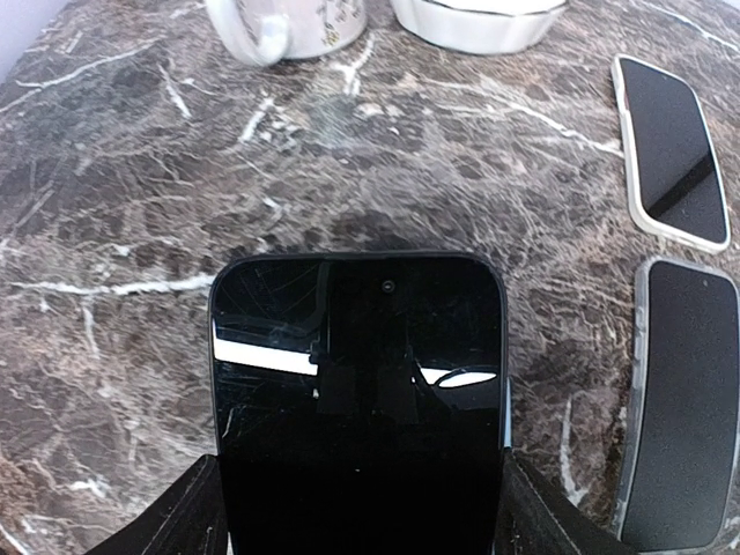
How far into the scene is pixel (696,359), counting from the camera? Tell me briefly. 5.7 inches.
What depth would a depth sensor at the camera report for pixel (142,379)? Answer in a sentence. It's 7.0 inches away.
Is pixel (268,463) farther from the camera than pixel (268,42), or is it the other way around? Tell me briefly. Pixel (268,42), by depth.
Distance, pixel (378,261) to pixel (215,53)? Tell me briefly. ~10.2 inches
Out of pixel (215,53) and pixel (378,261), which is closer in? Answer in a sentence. It's pixel (378,261).
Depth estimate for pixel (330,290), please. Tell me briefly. 4.1 inches, roughly.
